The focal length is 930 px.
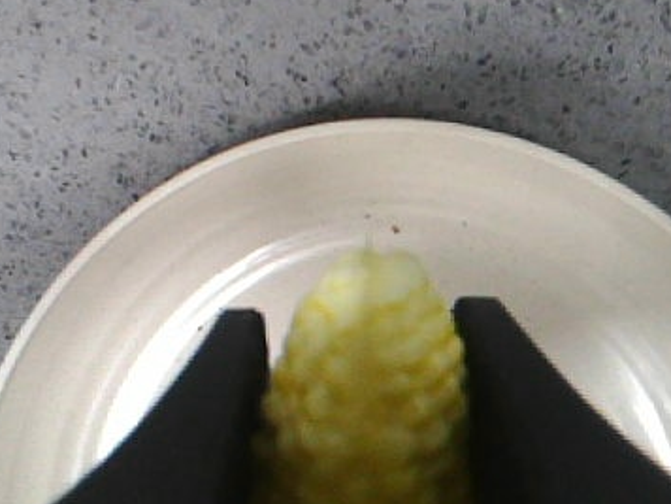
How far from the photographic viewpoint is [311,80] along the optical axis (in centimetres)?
24.2

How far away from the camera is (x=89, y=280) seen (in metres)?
0.23

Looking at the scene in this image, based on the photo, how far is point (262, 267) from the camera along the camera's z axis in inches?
9.03

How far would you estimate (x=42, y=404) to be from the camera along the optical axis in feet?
0.76

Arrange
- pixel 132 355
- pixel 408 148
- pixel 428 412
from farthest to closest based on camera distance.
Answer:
pixel 132 355, pixel 408 148, pixel 428 412

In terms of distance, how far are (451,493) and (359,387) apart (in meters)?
0.01

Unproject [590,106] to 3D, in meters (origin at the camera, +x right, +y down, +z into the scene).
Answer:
(0.065, -0.037, 0.234)

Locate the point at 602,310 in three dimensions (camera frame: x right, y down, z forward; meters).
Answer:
(0.062, 0.014, 0.220)

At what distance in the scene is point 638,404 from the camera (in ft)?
0.74

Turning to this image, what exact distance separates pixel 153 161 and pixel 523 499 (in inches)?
7.16

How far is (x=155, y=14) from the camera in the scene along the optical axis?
252 millimetres

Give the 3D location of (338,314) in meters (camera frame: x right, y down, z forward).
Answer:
(0.000, 0.007, 0.107)

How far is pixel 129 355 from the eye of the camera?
0.23 m

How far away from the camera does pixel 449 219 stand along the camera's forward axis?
0.22 m

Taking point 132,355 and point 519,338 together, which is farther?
point 132,355

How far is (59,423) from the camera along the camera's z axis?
234 mm

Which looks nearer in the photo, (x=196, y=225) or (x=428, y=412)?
(x=428, y=412)

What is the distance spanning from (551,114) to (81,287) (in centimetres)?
12.4

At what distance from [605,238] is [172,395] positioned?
0.14 m

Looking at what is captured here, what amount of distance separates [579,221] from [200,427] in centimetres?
14.2

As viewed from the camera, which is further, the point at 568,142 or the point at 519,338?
the point at 568,142

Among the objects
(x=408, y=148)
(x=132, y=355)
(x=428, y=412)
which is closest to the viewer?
(x=428, y=412)

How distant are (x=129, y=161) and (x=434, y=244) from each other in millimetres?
85
